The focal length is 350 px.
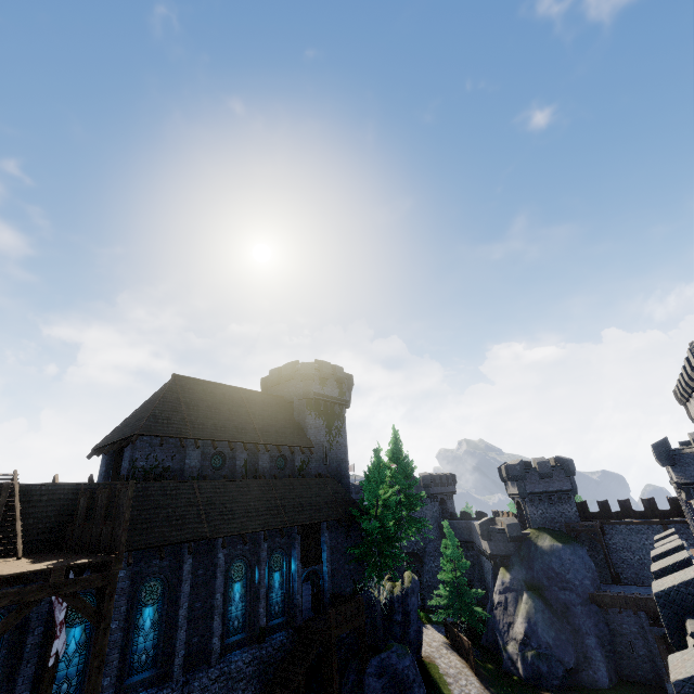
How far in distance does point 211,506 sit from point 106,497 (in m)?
9.75

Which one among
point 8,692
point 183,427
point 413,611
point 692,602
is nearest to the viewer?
point 692,602

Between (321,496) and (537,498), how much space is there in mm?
25398

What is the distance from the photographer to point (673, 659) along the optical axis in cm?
772

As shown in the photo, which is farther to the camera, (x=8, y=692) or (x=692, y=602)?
(x=8, y=692)

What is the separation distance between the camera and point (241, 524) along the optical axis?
2161 cm

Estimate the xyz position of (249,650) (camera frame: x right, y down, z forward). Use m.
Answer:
(-5.51, 17.20, 19.69)

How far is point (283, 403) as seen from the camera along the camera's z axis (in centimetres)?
3494

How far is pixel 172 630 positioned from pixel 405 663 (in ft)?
47.8

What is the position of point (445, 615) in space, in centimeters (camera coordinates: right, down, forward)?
(984, 2690, 3478)

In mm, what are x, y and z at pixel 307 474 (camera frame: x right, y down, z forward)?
(-3577, 11515, 31359)

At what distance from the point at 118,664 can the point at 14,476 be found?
31.5 feet

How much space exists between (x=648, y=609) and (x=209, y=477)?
3644 cm

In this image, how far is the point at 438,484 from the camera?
2184 inches

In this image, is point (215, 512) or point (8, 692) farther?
point (215, 512)

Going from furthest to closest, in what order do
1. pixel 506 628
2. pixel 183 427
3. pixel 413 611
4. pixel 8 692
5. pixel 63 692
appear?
pixel 506 628 → pixel 413 611 → pixel 183 427 → pixel 63 692 → pixel 8 692

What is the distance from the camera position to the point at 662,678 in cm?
2675

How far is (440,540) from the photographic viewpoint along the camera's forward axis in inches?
2005

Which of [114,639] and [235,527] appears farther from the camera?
[235,527]

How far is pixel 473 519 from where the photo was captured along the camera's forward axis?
53.2 metres

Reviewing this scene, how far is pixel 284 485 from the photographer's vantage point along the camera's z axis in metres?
26.9

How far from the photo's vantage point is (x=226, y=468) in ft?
83.4

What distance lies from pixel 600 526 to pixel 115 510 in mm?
43954
